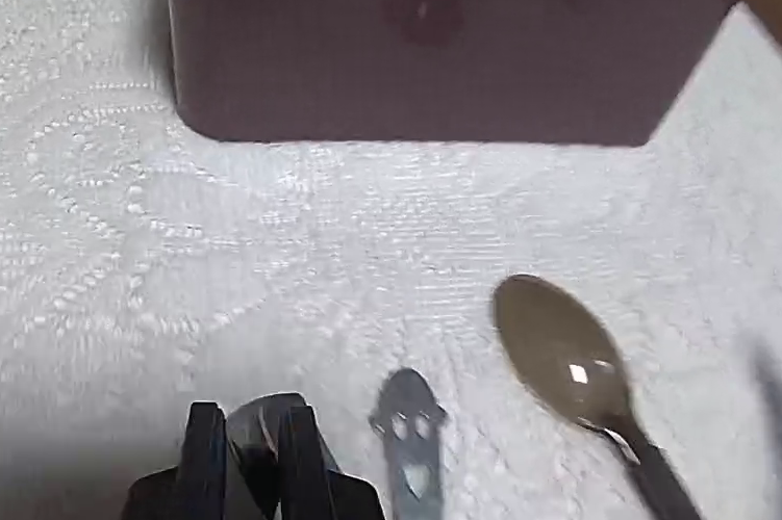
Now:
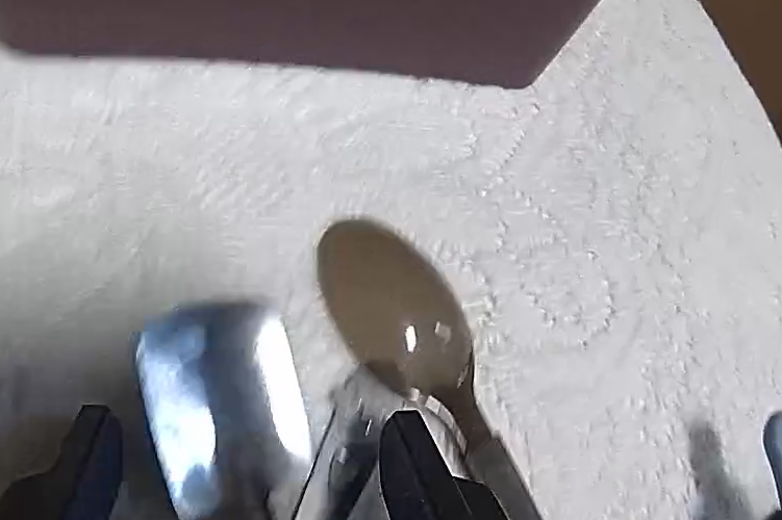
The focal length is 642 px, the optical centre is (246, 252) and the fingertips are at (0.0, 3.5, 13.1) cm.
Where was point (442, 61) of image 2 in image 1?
[574, 128]
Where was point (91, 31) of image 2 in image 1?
[277, 116]
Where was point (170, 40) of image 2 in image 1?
[342, 121]
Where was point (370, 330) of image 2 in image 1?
[544, 369]
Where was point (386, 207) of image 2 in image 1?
[550, 261]
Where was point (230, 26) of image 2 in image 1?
[394, 106]
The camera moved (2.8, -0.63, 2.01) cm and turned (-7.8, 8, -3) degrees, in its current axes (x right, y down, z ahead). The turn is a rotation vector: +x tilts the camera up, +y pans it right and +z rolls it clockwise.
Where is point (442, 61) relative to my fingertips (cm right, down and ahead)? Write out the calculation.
Same point in image 1: (574, 128)
Lens distortion: too large to triangulate
Estimated depth ~ 17.7 cm
Right of the camera ~ 5.7 cm
Down from the camera ~ -5.6 cm
From the fingertips = (right, down, depth) - fingertips = (5.7, -5.6, 17.7) - (0.0, 3.5, 13.1) = (5.7, -9.1, 4.6) cm
Would closing now pinch that exact spot? no
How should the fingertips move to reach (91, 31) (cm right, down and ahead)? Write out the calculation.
Same point in image 1: (277, 116)
Lens distortion: too large to triangulate
Estimated depth ~ 15.4 cm
Right of the camera ~ -4.0 cm
Down from the camera ~ -5.7 cm
From the fingertips = (right, down, depth) - fingertips = (-4.0, -5.7, 15.4) - (0.0, 3.5, 13.1) = (-4.0, -9.2, 2.3) cm
Would closing now pinch that exact spot? no
